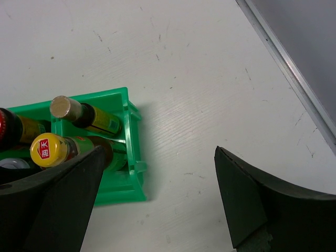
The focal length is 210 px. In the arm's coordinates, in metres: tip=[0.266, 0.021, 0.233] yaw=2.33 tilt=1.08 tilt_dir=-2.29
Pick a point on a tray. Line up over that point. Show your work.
Tray: pixel (131, 142)
Spot straight below the gripper: (184, 161)
Error right in the picture ~ -0.071 m
Error up in the picture ~ 0.024 m
Picture right, in the arm's axes = (cos(yaw), sin(yaw)) = (cos(2.33), sin(2.33)) = (-0.688, 0.725)
Picture up, in the arm's axes = (-sin(yaw), cos(yaw)) = (-0.725, -0.688)
Move = error right * picture right + error up * picture up = -0.071 * (-0.688, 0.725) + 0.024 * (-0.725, -0.688) = (0.031, -0.068) m
New position = tip + move = (0.266, 0.021) + (0.031, -0.068) = (0.297, -0.047) m
Distance to move = sqrt(0.031**2 + (-0.068)**2) = 0.075 m
Lined up before the move (within 0.02 m)? 0.075 >= 0.02, so no
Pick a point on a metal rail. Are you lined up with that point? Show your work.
Metal rail: pixel (286, 54)
Spot straight below the gripper: (184, 161)
Error right in the picture ~ 0.194 m
Error up in the picture ~ 0.200 m
Picture right, in the arm's axes = (cos(yaw), sin(yaw)) = (cos(2.33), sin(2.33)) = (-0.688, 0.725)
Picture up, in the arm's axes = (-sin(yaw), cos(yaw)) = (-0.725, -0.688)
Move = error right * picture right + error up * picture up = 0.194 * (-0.688, 0.725) + 0.200 * (-0.725, -0.688) = (-0.278, 0.003) m
New position = tip + move = (0.266, 0.021) + (-0.278, 0.003) = (-0.012, 0.024) m
Distance to move = sqrt((-0.278)**2 + 0.003**2) = 0.278 m
Lined up (within 0.02 m)? 0.278 >= 0.02, so no
